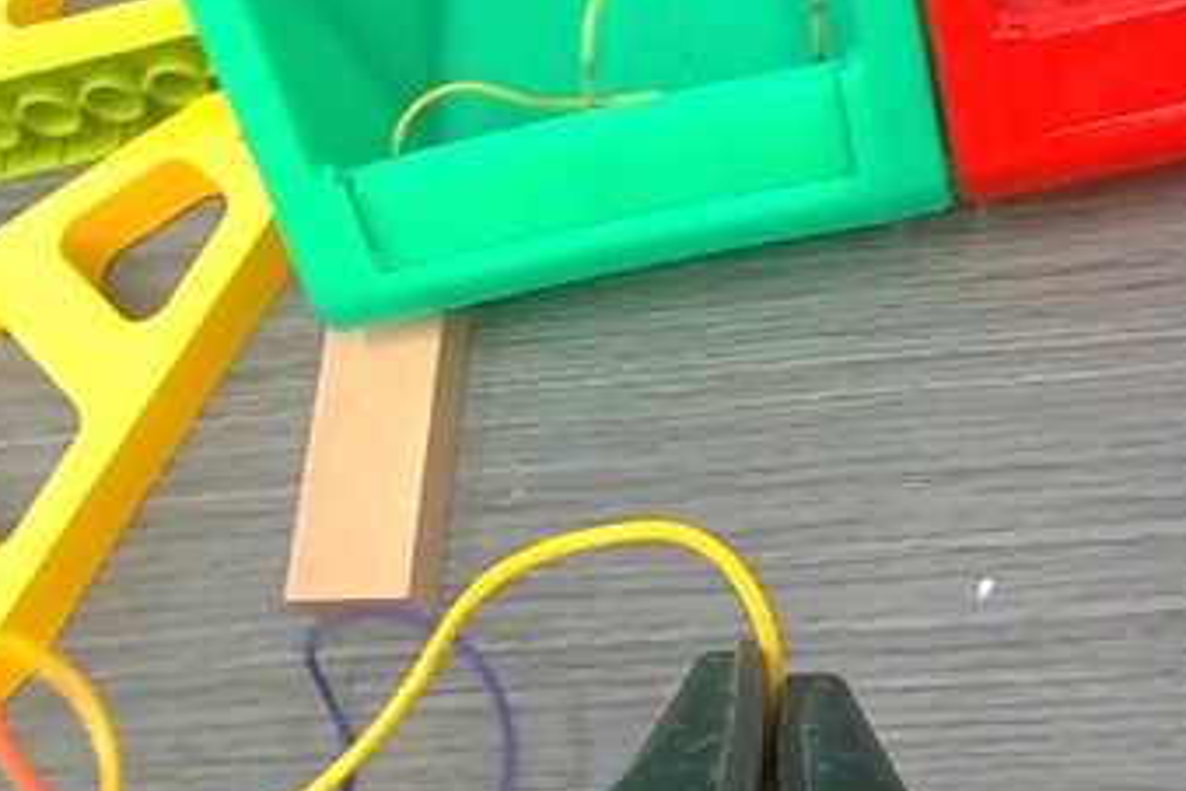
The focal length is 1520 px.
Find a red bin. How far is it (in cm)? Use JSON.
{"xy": [1177, 19], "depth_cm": 24.5}
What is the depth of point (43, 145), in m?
0.349
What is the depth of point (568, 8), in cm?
33.0
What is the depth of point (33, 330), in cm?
31.4
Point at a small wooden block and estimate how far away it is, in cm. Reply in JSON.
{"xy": [393, 372], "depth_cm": 29.4}
